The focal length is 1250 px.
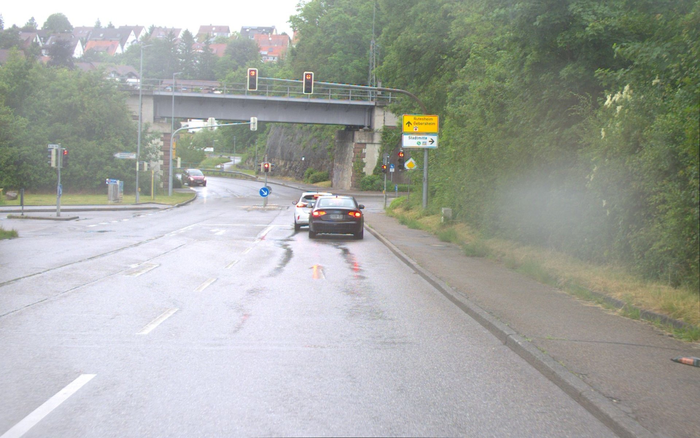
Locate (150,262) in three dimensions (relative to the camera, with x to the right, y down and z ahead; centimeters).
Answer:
(-415, 101, 2635)

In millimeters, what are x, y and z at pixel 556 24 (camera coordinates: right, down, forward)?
(4446, -4017, 26641)

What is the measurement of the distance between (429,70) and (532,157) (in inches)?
1424

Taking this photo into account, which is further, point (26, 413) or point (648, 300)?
point (648, 300)

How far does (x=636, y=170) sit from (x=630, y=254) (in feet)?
6.23

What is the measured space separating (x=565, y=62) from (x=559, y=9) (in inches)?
58.9

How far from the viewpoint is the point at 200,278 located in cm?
2213

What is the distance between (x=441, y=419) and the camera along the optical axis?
28.1 ft

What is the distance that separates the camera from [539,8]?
88.6ft

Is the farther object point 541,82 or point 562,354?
point 541,82

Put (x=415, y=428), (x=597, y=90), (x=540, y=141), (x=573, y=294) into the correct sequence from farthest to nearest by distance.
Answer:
(x=540, y=141)
(x=597, y=90)
(x=573, y=294)
(x=415, y=428)

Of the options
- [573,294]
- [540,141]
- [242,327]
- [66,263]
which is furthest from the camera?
[540,141]

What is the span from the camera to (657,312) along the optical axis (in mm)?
16464

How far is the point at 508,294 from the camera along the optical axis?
1959cm

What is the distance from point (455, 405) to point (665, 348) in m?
4.48

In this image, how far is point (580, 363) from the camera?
36.3ft

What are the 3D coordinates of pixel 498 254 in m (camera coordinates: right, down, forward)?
(3.61, 0.96, 29.79)

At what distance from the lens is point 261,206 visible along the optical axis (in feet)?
246

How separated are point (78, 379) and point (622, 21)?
1632 cm

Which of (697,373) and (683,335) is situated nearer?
(697,373)

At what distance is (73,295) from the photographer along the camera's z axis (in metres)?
18.0

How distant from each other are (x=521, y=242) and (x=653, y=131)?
12.2 meters

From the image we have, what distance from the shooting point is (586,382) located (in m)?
9.87
